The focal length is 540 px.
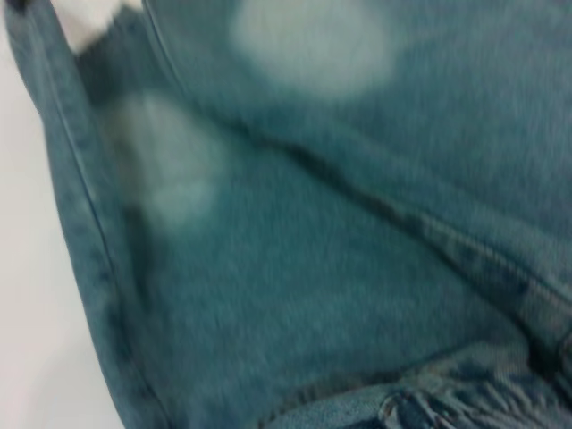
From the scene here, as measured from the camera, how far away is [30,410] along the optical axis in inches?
11.70

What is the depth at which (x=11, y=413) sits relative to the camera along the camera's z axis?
0.300 m

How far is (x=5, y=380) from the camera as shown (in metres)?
0.313
